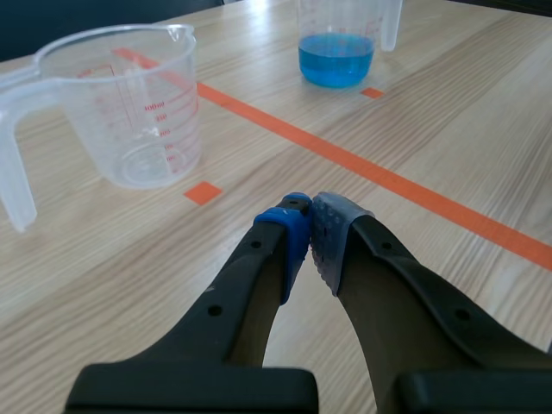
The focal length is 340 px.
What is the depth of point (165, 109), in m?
0.20
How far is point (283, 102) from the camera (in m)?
0.34
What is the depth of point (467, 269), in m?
0.19
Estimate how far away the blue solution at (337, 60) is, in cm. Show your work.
Real span: about 7.3 cm
Endpoints: (299, 60), (371, 60)
Apparent span = 371 - 299 = 72 px
Depth = focal length * real span / apparent span = 340 * 7.3 / 72 = 34.5 cm
